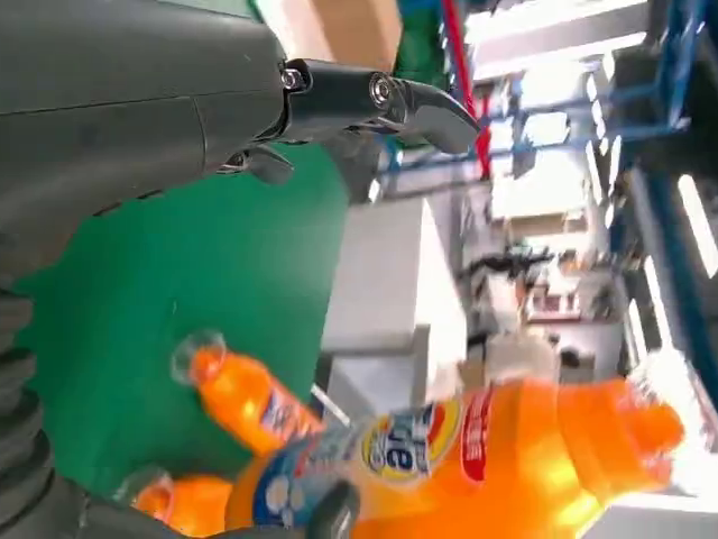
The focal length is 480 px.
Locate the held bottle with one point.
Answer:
[504, 460]

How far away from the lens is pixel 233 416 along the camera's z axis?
50.4 centimetres

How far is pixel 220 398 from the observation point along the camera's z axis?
1.626 ft

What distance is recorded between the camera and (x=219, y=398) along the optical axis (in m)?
0.49

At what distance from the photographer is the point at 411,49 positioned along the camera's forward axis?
8.330 ft
